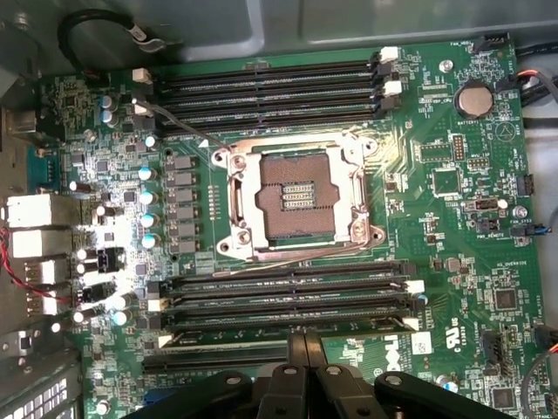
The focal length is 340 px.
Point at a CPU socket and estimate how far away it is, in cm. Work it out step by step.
Pixel: (296, 201)
Opposite edges: (228, 201), (366, 193)
Size in the image = √((366 − 228)² + (201 − 193)²) = 138 px
Physical size ≈ 8.4 cm
Distance from the camera = focal length × physical size ÷ size in the image = 340 × 8.4 ÷ 138 = 20.7 cm
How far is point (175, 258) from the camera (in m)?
0.215
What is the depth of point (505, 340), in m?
0.205
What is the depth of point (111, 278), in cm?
21.6
